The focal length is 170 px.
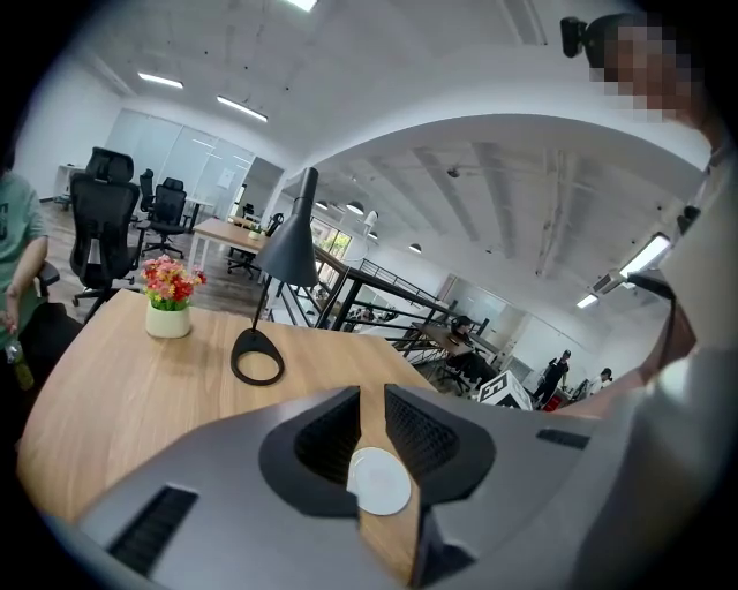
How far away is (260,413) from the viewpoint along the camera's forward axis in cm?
6.3

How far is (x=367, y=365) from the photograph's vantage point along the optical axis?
2.199ft

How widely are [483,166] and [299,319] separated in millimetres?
3449

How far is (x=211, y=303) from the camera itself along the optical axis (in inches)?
59.07

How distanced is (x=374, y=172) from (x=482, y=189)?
264.1 cm

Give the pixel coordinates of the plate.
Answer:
(379, 483)

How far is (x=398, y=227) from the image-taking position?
6.065 metres

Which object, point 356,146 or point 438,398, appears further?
point 356,146

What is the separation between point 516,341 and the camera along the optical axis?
14.678 feet

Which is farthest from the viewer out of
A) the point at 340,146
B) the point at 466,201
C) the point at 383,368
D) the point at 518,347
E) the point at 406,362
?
the point at 518,347

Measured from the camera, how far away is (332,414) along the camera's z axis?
0.074 m

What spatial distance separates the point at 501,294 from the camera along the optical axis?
4.698 m

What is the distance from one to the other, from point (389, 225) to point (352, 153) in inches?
182.19

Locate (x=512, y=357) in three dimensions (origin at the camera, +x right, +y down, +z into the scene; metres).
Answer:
(4.439, 1.923, 4.408)

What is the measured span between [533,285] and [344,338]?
6.013 metres

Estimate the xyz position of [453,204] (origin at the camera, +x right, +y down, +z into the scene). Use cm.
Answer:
(197.4, -221.2, 364.3)

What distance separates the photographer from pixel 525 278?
4.234m

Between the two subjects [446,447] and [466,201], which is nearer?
[446,447]
